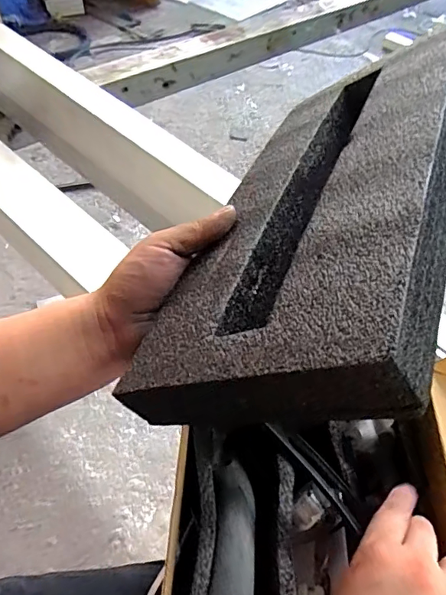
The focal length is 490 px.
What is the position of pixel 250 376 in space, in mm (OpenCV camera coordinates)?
(12, 35, 220)

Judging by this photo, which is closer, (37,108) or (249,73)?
(37,108)

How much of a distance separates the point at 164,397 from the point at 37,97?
78.1 centimetres

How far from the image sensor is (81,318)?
347 mm

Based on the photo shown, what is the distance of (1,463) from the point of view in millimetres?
975

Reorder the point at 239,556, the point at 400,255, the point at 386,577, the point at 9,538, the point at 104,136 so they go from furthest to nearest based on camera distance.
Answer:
the point at 9,538 > the point at 104,136 > the point at 239,556 > the point at 386,577 > the point at 400,255

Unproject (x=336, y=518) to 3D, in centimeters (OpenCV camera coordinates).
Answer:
(8.7, 16.8, 37.0)

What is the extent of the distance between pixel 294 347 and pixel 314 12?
156.3 cm

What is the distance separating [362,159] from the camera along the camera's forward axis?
30.5 centimetres

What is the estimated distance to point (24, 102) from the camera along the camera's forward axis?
928mm

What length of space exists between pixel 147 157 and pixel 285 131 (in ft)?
0.989

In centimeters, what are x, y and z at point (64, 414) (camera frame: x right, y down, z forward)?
(-33.3, 24.8, 105.5)

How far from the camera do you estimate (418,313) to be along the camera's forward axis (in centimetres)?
19.8

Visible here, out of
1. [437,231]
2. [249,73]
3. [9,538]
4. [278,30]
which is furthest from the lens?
[249,73]

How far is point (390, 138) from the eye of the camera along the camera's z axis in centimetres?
29.7

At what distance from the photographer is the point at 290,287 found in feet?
0.816

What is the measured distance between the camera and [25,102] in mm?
923

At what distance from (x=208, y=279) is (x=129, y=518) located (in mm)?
760

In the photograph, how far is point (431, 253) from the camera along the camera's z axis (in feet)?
0.728

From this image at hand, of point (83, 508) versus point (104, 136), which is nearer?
point (104, 136)

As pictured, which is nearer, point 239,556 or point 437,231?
point 437,231

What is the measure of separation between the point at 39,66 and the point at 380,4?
126.0 centimetres
